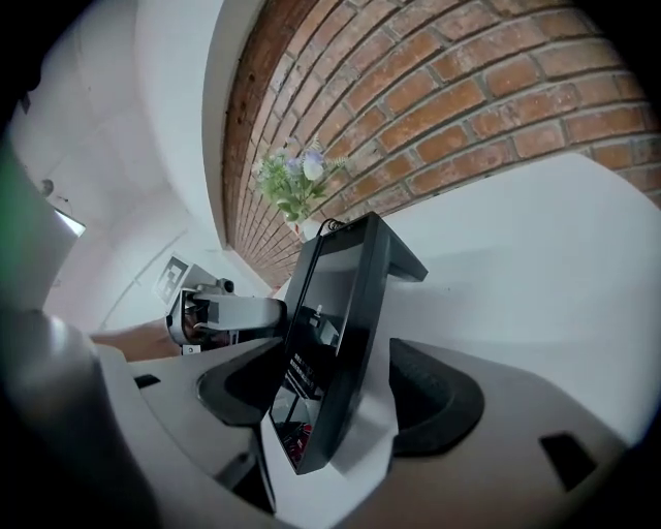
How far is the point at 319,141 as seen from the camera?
36.8 cm

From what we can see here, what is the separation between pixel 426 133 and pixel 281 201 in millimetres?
355

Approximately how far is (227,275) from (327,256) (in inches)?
112.56

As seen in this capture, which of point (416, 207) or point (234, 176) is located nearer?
point (416, 207)

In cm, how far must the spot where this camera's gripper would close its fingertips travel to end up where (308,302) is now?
3.8

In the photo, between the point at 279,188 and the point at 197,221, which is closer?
the point at 279,188

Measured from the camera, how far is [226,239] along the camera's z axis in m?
2.100

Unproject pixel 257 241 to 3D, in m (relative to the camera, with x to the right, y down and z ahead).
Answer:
(-0.647, -0.191, 1.280)

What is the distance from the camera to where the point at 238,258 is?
8.033 ft

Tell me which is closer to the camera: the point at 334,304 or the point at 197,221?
the point at 334,304

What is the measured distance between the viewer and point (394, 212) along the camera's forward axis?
1.308 feet

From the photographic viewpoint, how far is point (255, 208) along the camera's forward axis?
0.878 metres

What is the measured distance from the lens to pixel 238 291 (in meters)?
2.431

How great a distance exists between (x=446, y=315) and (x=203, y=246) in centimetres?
309.9

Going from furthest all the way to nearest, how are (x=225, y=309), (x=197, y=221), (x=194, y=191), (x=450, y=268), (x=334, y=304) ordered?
1. (x=197, y=221)
2. (x=194, y=191)
3. (x=450, y=268)
4. (x=225, y=309)
5. (x=334, y=304)

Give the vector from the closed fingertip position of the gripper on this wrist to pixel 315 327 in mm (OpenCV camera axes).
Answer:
(-5, -7, 1)

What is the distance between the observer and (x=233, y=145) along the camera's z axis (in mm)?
567

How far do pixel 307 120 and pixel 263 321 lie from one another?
0.490 meters

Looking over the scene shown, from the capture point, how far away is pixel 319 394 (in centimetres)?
7.8

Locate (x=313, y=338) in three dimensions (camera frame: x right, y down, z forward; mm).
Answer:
(-13, 54, 105)

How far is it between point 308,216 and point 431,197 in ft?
1.038

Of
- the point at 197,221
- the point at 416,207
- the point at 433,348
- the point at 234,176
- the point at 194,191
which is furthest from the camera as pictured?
the point at 197,221

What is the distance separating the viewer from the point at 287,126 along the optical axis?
1.240 feet

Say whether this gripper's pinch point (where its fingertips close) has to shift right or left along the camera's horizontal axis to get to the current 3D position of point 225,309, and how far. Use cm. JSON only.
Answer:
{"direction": "left", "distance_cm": 9.1}

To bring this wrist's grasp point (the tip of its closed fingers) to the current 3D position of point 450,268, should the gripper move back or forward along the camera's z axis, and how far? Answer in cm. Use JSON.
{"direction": "forward", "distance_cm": 4.5}

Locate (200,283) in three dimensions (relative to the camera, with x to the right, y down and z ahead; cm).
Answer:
(-16.4, 2.6, 16.1)

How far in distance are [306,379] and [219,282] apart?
0.185m
